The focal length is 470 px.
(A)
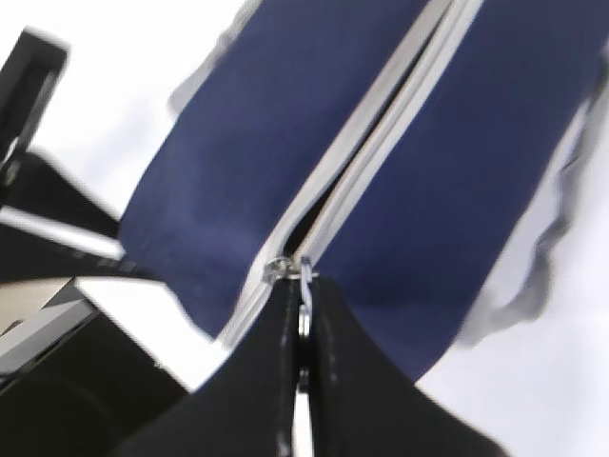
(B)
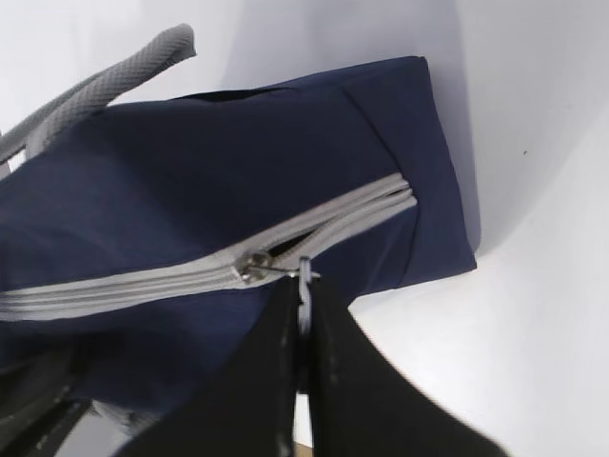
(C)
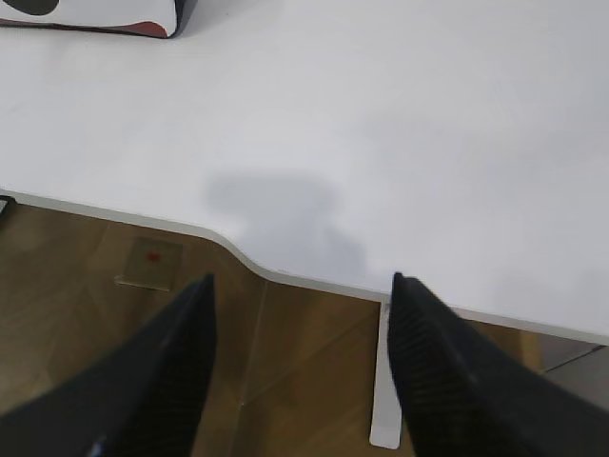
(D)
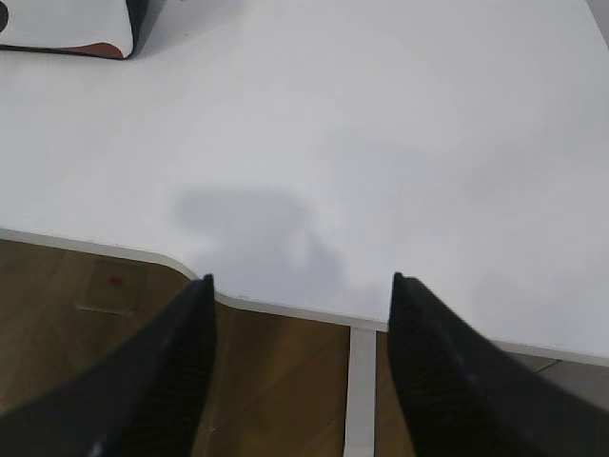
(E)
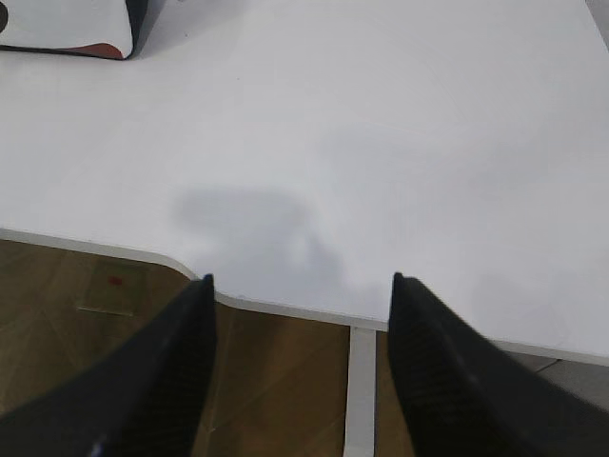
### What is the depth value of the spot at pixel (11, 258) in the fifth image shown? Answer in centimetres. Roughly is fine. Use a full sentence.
The spot at pixel (11, 258) in the fifth image shown lies at roughly 118 centimeters from the camera.

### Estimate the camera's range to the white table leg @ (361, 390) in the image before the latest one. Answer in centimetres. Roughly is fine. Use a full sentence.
The white table leg @ (361, 390) in the image before the latest one lies at roughly 114 centimeters from the camera.

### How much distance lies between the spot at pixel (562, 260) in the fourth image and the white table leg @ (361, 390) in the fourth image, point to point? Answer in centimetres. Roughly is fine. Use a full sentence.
Measured in 3D, the distance from the spot at pixel (562, 260) in the fourth image to the white table leg @ (361, 390) in the fourth image is 84 centimeters.

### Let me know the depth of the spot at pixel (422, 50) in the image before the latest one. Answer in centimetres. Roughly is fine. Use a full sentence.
The spot at pixel (422, 50) in the image before the latest one has a depth from the camera of 54 centimeters.

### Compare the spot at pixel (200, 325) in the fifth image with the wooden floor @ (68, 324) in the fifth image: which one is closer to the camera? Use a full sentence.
Measured from the camera, the closer of the spot at pixel (200, 325) in the fifth image and the wooden floor @ (68, 324) in the fifth image is the spot at pixel (200, 325) in the fifth image.

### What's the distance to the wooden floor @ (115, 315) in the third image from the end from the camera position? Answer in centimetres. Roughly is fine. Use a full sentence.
The camera sees the wooden floor @ (115, 315) in the third image from the end at a depth of 114 centimeters.

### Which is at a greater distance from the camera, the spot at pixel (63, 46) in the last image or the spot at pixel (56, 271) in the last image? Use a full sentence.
Ranking the spot at pixel (63, 46) in the last image and the spot at pixel (56, 271) in the last image by depth, the farther comes out as the spot at pixel (56, 271) in the last image.

